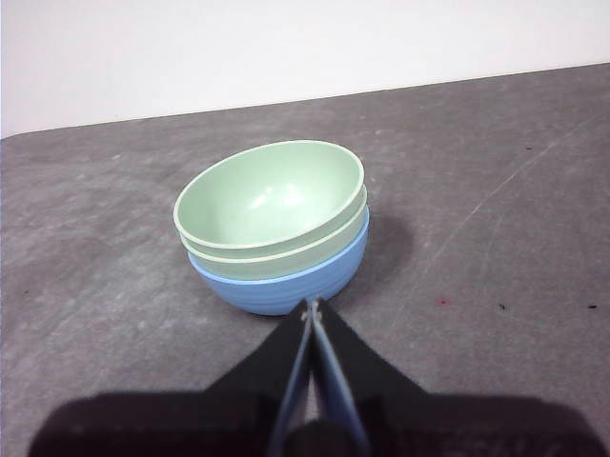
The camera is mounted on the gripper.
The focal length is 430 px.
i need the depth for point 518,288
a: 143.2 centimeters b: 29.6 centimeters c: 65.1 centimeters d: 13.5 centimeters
b
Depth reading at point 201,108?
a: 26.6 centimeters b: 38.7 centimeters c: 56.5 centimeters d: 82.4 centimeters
d
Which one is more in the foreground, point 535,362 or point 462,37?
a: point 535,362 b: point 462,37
a
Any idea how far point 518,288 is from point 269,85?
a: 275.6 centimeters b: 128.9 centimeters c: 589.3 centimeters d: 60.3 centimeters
d
